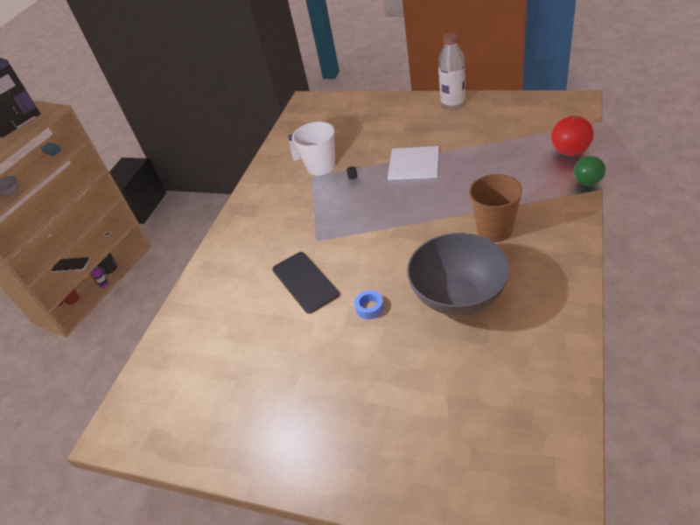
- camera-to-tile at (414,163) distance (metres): 1.25
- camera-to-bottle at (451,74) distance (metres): 1.31
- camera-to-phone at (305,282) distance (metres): 1.06
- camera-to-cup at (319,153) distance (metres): 1.24
